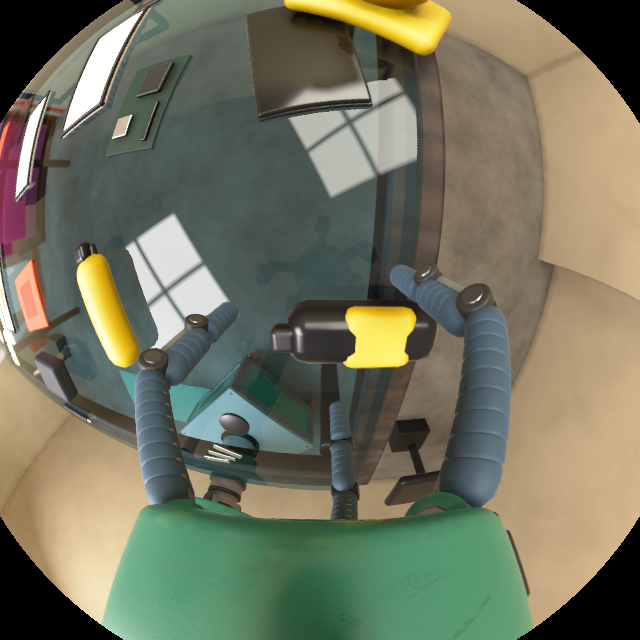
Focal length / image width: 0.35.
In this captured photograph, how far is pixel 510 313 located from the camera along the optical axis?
1.01m

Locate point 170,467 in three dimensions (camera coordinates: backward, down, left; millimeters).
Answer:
(-46, 43, 44)

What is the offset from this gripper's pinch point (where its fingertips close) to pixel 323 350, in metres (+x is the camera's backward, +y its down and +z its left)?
(-0.004, 0.010, -0.001)

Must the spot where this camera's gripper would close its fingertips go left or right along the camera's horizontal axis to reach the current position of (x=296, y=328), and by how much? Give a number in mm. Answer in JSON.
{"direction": "left", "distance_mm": 19}

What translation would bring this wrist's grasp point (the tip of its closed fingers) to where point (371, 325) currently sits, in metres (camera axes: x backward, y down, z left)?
(0.005, -0.009, -0.036)

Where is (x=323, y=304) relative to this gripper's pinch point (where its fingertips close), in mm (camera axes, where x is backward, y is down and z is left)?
(-11, -26, -1)

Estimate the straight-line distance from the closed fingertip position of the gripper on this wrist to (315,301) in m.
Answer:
0.03

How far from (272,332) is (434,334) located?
129 mm

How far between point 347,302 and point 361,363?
0.165ft

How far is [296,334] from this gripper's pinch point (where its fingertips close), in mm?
19

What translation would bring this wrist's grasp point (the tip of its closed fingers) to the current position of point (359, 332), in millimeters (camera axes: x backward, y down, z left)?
(3, -4, -28)

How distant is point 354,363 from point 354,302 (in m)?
0.05

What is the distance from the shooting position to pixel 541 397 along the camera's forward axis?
927mm

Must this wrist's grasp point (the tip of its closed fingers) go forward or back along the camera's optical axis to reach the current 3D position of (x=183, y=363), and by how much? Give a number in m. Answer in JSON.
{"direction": "back", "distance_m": 0.077}

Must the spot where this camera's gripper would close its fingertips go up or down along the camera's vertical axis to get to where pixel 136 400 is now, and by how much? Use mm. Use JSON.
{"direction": "down", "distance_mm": 17}

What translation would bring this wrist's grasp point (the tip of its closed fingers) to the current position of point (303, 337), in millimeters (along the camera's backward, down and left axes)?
(0, -1, 14)

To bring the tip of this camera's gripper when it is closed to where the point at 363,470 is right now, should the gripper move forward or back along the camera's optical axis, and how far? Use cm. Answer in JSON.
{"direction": "forward", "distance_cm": 20.7}

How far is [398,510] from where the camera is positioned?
134.4 centimetres

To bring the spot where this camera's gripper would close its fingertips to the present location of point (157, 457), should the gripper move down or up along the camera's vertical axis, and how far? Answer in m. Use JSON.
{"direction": "down", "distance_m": 0.028}

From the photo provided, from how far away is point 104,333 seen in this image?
0.18 meters
